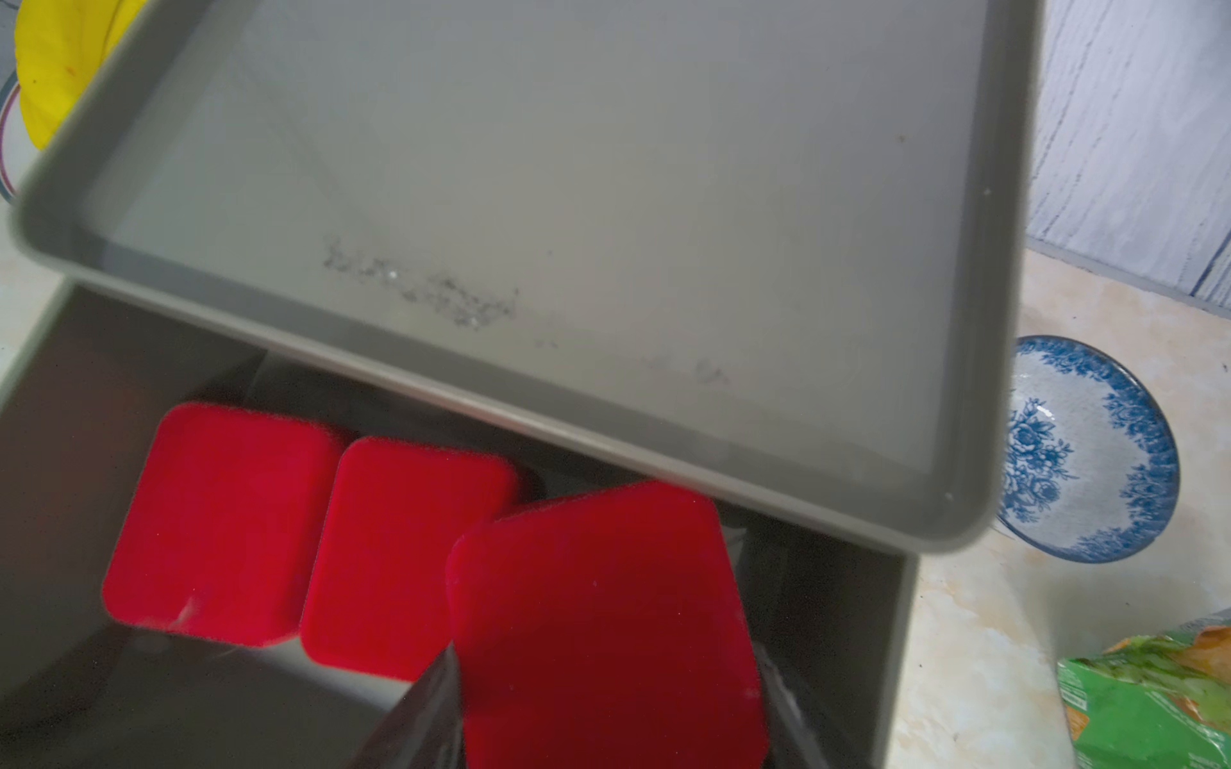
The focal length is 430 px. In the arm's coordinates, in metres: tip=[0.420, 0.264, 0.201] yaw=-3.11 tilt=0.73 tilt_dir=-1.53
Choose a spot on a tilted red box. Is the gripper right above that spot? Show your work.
Tilted red box: at (600, 598)
Going straight down, the gripper lands at: (611, 652)
Gap right in the picture ~ -0.003 m
Gap up in the picture ~ 0.013 m
Picture right, in the arm's axes = (cos(yaw), sin(yaw)) = (cos(-3.11), sin(-3.11)) = (-1.000, -0.032)
Picture up, in the arm's axes = (-sin(yaw), cos(yaw)) = (0.032, -1.000)
Move = gap right * picture right + gap up * picture up = -0.003 * (-1.000, -0.032) + 0.013 * (0.032, -1.000) = (0.003, -0.013) m
Target = tip + move = (0.420, 0.264) + (0.003, -0.013) = (0.423, 0.251) m
Distance to move = sqrt(0.003**2 + (-0.013)**2) = 0.013 m
Lined up (within 0.02 m)? 0.013 < 0.02, so yes
